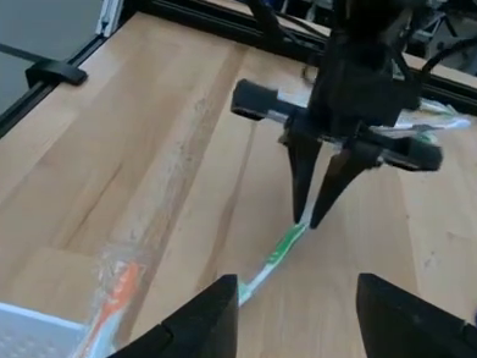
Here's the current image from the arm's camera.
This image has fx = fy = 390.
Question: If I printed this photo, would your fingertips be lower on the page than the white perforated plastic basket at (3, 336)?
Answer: no

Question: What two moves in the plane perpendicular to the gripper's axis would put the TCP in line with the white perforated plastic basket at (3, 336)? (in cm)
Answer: 13.8 centimeters left; 6.6 centimeters down

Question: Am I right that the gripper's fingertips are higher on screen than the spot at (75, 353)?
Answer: yes

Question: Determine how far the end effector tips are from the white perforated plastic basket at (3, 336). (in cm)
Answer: ~16.7 centimeters

